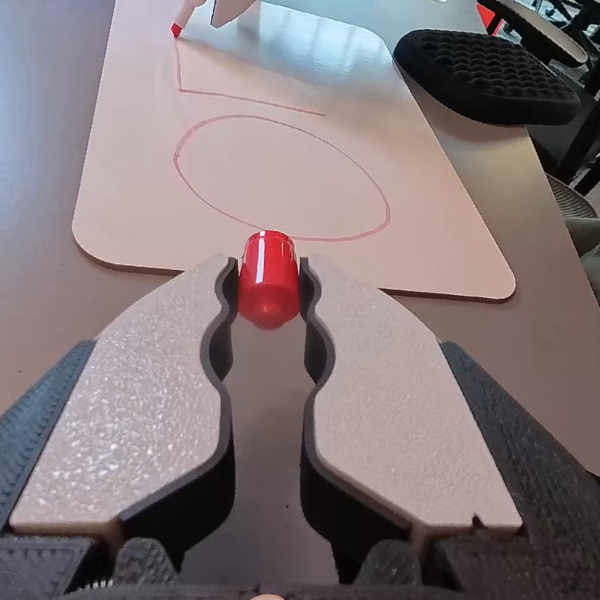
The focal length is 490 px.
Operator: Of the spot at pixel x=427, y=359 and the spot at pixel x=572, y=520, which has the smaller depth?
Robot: the spot at pixel x=572, y=520
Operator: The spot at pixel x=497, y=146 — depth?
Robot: 38.5 centimetres
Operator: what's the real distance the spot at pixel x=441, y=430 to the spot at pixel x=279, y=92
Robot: 30.3 centimetres
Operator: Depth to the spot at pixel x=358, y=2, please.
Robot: 50.7 centimetres
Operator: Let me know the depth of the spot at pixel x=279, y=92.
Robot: 33.1 centimetres
